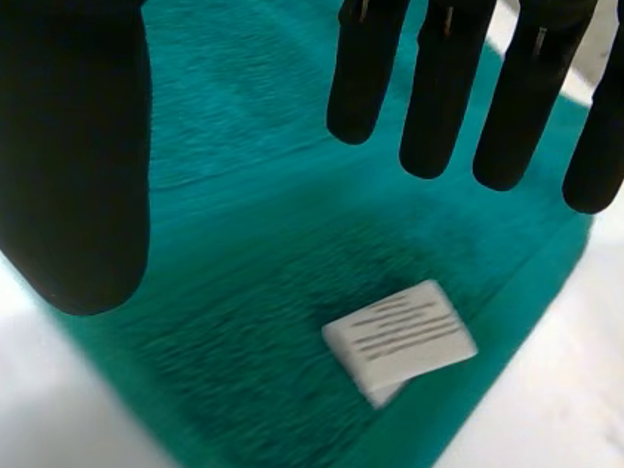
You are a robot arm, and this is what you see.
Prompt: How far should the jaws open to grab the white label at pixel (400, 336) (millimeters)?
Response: 25 millimeters

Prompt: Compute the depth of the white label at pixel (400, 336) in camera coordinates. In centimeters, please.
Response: 16.9 centimeters

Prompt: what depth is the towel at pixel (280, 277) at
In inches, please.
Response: 6.4 inches

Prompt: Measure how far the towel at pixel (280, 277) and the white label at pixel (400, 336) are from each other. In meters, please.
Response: 0.038 meters

